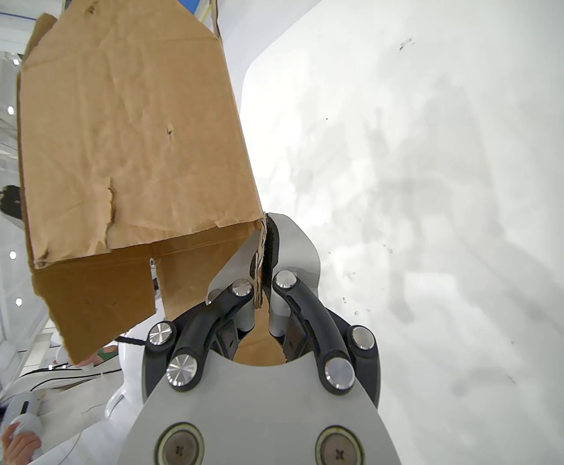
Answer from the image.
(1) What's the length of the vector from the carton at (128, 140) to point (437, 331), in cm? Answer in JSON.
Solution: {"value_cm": 27.9}
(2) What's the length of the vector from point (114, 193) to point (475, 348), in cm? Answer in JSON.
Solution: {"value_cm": 28.1}
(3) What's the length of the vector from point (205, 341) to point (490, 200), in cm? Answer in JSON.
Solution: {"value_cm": 22.9}
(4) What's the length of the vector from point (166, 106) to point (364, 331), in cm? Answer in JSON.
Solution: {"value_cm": 12.0}
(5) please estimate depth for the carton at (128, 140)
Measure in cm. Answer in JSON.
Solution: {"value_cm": 8.9}
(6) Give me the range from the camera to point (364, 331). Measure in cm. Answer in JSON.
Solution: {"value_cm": 7.2}
